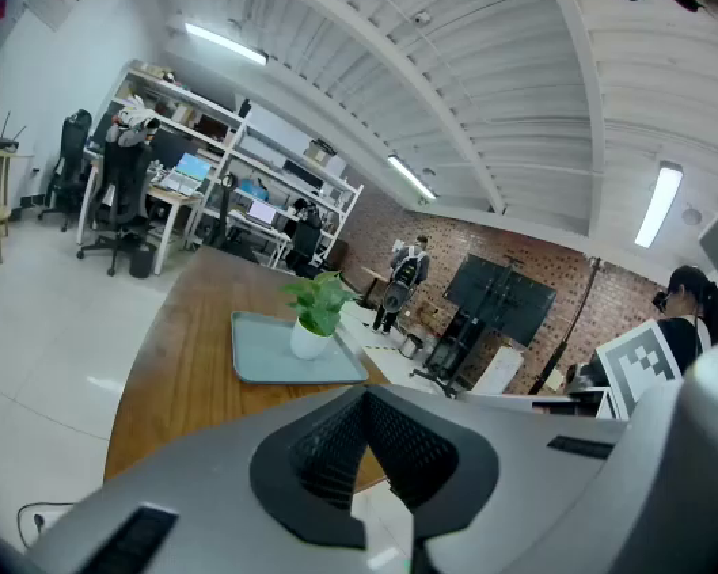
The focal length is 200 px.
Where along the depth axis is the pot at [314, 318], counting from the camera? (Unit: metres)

About 0.46 m.

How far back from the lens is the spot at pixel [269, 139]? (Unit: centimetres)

About 229 cm.

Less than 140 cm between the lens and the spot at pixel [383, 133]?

Nope.

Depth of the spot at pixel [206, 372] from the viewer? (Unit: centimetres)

About 30 cm.

